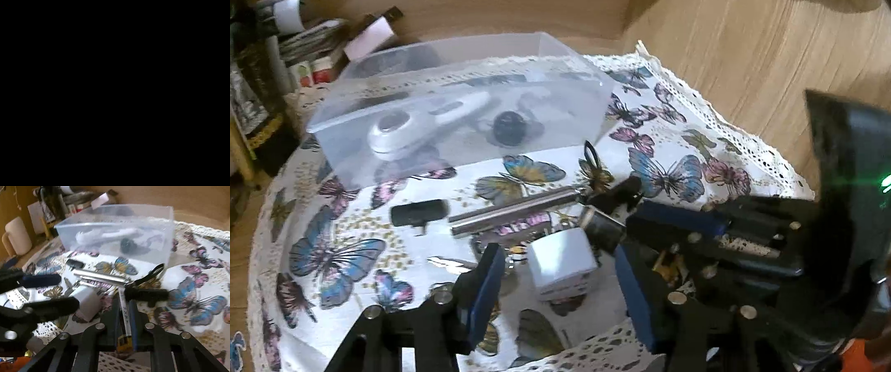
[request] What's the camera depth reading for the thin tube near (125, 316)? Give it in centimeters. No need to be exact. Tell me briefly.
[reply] 11 cm or so.
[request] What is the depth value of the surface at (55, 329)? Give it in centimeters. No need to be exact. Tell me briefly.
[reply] Roughly 14 cm from the viewpoint.
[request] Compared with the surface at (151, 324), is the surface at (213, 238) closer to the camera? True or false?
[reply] false
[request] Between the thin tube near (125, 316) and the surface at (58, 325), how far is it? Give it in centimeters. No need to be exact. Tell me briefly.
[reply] ~10 cm
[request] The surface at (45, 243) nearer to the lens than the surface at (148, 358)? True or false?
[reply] false
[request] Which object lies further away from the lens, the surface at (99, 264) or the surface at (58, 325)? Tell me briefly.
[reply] The surface at (99, 264) is further.
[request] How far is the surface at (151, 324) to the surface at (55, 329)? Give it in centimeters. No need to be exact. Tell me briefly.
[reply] 13 cm
